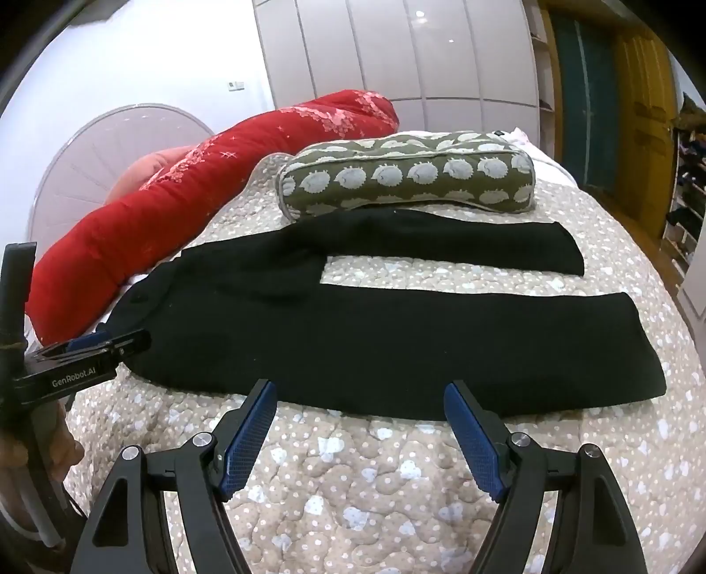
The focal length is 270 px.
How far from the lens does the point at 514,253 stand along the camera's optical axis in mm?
244

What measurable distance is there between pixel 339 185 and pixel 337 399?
0.294 meters

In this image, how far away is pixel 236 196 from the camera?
53.3 centimetres

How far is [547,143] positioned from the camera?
168.3 cm

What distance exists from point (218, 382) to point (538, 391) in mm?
234

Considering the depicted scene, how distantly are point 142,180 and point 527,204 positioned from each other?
1116 mm

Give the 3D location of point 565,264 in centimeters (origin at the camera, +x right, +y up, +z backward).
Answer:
(22.2, 5.1, -22.1)

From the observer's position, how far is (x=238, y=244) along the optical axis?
0.341m

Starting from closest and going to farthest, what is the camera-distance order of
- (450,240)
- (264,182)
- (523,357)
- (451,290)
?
(523,357) < (451,290) < (450,240) < (264,182)

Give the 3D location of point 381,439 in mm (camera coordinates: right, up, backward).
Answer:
(16, -76, -152)

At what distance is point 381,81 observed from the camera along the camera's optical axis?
4.831ft

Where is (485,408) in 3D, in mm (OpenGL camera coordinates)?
(80, -58, -146)

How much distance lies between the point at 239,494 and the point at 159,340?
0.655ft

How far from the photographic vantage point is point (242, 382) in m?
0.192

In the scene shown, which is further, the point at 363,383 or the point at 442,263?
the point at 442,263

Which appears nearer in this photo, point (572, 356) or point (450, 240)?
point (572, 356)

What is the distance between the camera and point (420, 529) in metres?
0.106

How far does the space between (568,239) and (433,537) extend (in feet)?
1.026

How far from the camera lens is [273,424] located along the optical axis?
17.0cm

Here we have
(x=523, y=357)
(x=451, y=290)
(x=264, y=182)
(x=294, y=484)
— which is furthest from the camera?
(x=264, y=182)

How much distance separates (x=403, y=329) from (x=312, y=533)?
0.512 ft

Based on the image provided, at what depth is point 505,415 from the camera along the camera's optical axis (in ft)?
0.466
